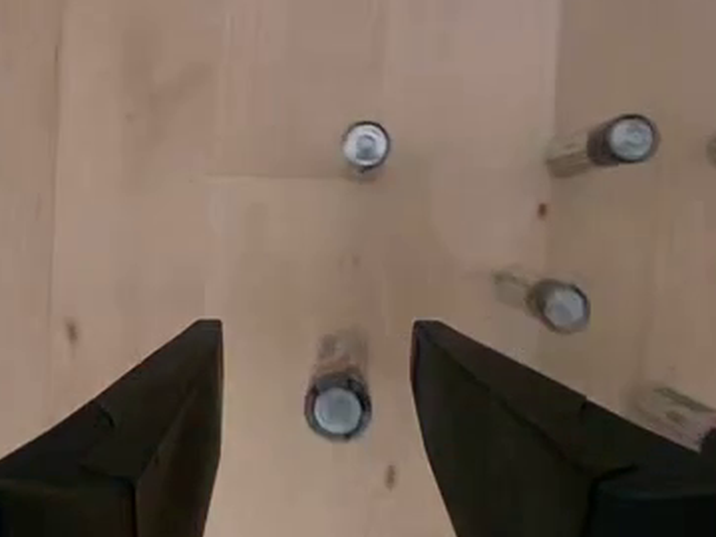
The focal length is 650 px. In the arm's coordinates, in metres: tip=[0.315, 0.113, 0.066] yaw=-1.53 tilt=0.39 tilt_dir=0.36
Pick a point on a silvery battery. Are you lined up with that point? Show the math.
Silvery battery: at (619, 142)
Going straight down, the gripper lands at: (345, 308)
Error right in the picture ≈ 0.058 m
Error up in the picture ≈ 0.039 m
Picture right, in the arm's axes = (cos(yaw), sin(yaw)) = (cos(-1.53), sin(-1.53)) = (0.041, -0.999)
Picture up, in the arm's axes = (-sin(yaw), cos(yaw)) = (0.999, 0.041)
Move = error right × picture right + error up × picture up = 0.058 × (0.041, -0.999) + 0.039 × (0.999, 0.041) = (0.041, -0.056) m
Target = tip + move = (0.315, 0.113) + (0.041, -0.056) = (0.356, 0.057) m
Length of the move = √(0.041² + (-0.056)²) = 0.069 m
Lined up (within 0.02 m)? 0.069 ≥ 0.02, so no
